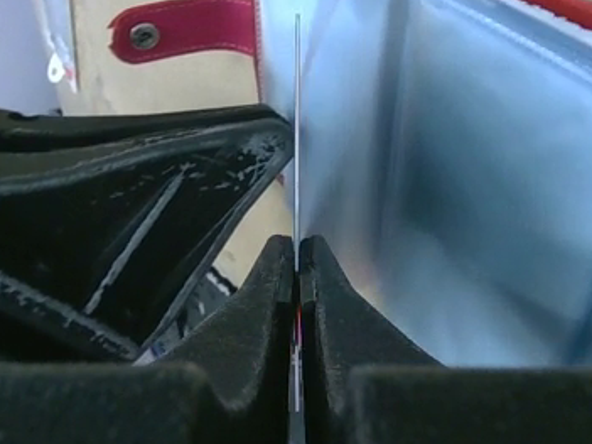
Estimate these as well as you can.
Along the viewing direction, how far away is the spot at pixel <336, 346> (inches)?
Looks like 3.4 inches.
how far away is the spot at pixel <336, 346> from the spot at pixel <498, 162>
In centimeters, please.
About 6.6 centimeters.
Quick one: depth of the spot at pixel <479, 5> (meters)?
0.124 meters or so.
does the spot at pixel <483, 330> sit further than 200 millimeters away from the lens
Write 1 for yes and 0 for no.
0
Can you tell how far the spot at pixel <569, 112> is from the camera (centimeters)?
The camera is 11.3 centimeters from the spot at pixel <569, 112>.
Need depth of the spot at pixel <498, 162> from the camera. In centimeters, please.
Maybe 13.3 centimeters.
